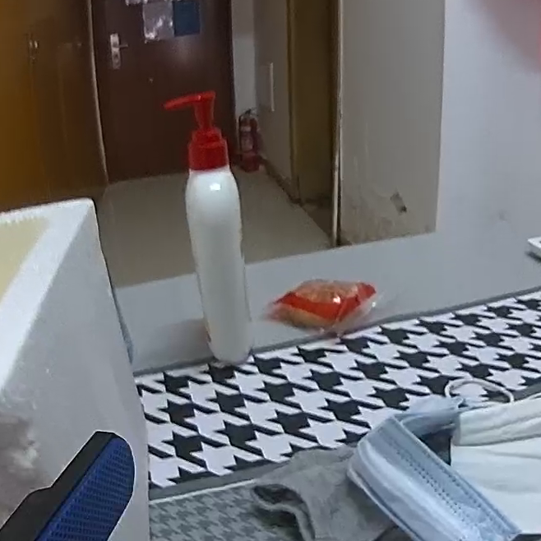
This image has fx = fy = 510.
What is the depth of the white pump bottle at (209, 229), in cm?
35.3
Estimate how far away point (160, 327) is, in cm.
42.8
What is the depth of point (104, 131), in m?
3.33
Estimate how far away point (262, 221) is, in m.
2.74
